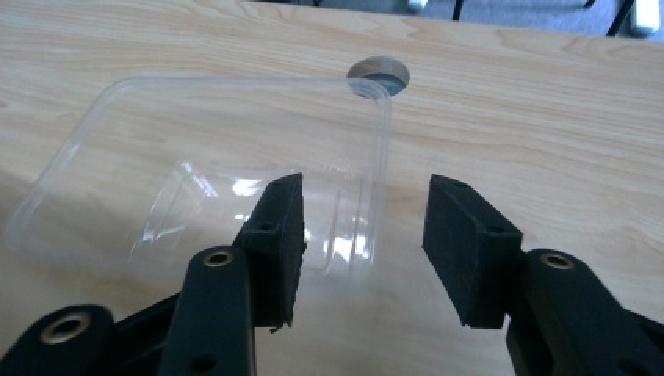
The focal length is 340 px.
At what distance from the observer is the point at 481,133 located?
0.228m

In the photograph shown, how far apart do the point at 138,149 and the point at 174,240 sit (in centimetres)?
9.1

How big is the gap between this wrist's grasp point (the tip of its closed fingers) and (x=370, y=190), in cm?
10.4

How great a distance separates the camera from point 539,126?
22.6 cm

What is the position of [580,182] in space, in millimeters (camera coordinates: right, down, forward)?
(148, -3, 201)

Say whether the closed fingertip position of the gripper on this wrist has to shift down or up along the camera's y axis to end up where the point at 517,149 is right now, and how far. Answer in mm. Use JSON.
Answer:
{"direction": "up", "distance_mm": 31}

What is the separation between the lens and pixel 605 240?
0.182m

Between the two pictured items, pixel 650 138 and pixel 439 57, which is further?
pixel 439 57

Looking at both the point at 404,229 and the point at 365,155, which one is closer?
the point at 404,229

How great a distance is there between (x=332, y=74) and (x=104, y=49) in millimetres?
241

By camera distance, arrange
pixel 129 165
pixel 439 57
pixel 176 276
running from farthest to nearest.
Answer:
pixel 439 57 → pixel 129 165 → pixel 176 276

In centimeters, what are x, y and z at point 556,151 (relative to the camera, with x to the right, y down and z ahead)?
(14.3, -2.3, 21.4)

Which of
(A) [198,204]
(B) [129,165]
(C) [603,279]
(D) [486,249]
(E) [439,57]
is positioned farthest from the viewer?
(E) [439,57]

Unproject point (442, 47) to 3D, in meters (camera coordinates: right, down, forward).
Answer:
(0.091, -0.115, 0.279)

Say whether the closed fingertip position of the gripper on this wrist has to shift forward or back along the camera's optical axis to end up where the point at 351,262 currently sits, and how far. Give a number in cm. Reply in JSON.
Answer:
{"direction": "forward", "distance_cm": 8.0}

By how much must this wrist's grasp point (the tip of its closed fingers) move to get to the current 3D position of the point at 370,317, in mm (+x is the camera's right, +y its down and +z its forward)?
(11, 60, 63)

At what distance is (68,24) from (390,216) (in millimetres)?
418

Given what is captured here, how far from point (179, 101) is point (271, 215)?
243 mm

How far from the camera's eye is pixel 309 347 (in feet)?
0.562

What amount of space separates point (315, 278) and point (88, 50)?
33.6 cm

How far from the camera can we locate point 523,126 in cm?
22.7

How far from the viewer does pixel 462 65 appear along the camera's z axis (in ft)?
0.872

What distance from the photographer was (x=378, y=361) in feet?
0.539

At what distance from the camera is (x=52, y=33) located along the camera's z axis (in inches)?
14.43

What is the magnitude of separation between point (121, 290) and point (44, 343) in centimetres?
17.1

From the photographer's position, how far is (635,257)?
175mm

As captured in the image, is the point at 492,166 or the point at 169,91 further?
the point at 169,91
